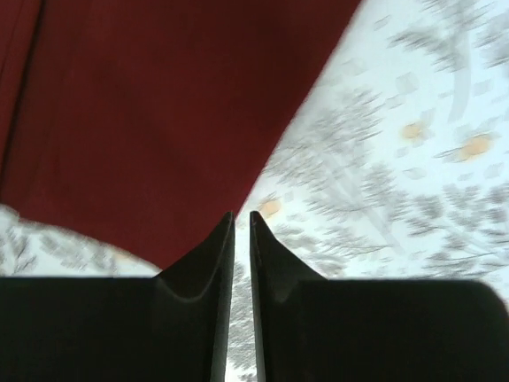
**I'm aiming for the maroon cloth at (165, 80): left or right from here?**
left

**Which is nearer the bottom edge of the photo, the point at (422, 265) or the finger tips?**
the point at (422, 265)

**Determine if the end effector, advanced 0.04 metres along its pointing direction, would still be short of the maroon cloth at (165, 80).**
yes

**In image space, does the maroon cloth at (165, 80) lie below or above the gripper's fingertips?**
above

